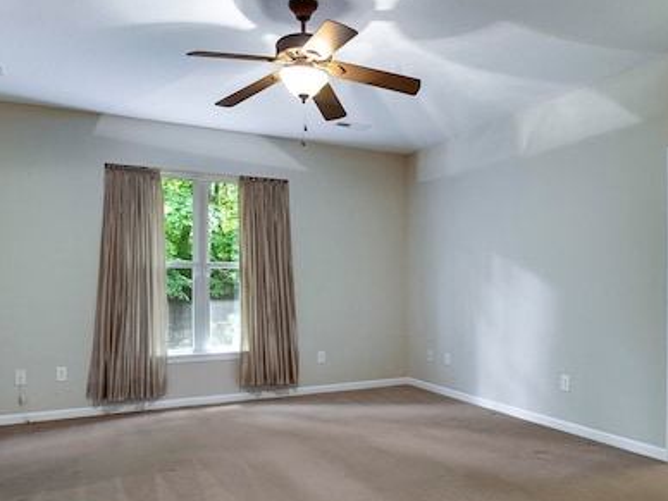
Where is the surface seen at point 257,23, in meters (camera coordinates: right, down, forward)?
(-0.44, -1.30, 3.13)

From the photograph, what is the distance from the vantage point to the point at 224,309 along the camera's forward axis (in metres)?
5.42

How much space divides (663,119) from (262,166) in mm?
3590

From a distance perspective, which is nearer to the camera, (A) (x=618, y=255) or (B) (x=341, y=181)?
(A) (x=618, y=255)

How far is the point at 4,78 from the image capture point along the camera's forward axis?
4.02 meters

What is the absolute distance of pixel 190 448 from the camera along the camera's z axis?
12.4ft

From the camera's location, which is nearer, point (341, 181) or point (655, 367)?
point (655, 367)

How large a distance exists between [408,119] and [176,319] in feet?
9.66

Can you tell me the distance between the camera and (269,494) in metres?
2.94

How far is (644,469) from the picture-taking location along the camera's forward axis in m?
3.28

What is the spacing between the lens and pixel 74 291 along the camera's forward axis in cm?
475

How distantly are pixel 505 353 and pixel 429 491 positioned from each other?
2.16 m

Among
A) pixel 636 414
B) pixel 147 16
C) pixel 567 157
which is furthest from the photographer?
pixel 567 157

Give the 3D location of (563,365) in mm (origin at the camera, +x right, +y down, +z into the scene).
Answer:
(1873, 942, 4215)

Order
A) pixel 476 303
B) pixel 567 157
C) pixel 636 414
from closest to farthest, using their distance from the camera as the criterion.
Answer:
1. pixel 636 414
2. pixel 567 157
3. pixel 476 303

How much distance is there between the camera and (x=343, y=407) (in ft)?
16.5

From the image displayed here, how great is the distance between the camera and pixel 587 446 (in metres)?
3.75

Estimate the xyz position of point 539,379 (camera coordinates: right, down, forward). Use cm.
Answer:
(176, 111, 443)

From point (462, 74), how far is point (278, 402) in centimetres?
347

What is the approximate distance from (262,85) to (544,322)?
3001 mm

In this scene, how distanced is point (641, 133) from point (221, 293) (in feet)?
12.9

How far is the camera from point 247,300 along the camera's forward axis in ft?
17.6

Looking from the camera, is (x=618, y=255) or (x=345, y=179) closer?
(x=618, y=255)
